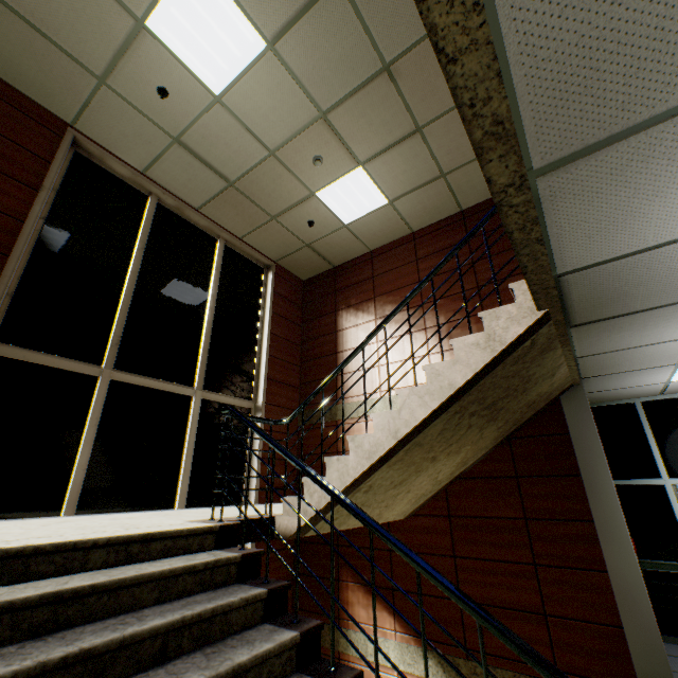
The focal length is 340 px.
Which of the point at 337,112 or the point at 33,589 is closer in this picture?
the point at 33,589

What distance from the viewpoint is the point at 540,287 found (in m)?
2.24

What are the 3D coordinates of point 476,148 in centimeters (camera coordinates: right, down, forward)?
(53, -74, 131)

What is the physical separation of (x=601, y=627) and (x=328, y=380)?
4011 millimetres

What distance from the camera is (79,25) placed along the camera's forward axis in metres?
3.81

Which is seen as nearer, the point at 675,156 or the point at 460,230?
the point at 675,156

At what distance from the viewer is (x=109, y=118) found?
4.75m

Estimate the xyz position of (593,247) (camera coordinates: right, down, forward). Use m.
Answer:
(1.51, -0.54, 2.00)

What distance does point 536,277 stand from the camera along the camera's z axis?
83.8 inches

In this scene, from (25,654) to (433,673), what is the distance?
4994mm

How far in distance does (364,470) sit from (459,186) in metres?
5.17

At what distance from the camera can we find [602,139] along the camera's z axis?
4.51ft

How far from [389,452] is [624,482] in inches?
193

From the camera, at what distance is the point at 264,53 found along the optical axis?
4.08m

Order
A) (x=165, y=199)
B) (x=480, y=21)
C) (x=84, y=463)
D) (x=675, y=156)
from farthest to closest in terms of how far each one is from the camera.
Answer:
(x=165, y=199) → (x=84, y=463) → (x=675, y=156) → (x=480, y=21)

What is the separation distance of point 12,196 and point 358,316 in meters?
5.46

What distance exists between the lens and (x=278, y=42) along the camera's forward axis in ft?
13.0

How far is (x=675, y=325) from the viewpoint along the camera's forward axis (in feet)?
9.93

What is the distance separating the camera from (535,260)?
197 cm

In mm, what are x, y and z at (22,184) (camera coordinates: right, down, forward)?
(-3921, -1911, 4203)

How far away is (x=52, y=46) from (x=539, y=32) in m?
5.53

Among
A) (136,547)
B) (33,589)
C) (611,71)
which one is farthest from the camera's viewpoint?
(136,547)
